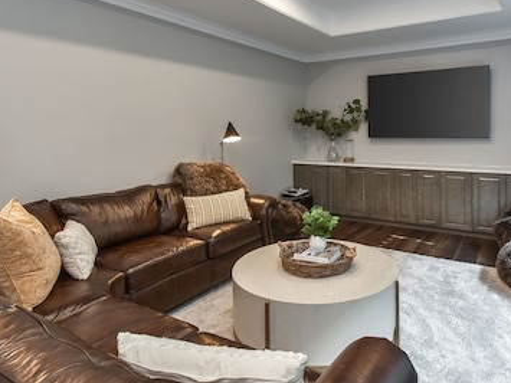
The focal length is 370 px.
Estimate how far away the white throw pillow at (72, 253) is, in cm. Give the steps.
Edge pixels: (67, 220), (88, 278)
Physical span ≈ 38.0 cm
Span in the image = √((88 - 67)² + (278 - 220)²) = 62 px
Depth = focal length · physical span / span in the image = 370 · 38.0 / 62 = 226.8 cm
